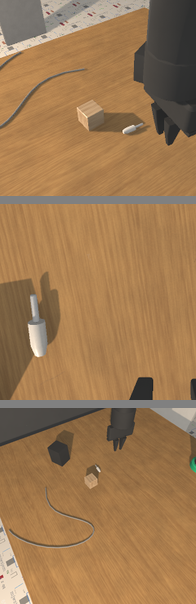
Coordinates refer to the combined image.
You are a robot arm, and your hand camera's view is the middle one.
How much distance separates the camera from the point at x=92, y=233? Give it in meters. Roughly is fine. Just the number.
0.19
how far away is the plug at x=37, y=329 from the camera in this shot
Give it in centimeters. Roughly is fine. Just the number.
21
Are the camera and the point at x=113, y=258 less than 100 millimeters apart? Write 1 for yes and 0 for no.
0
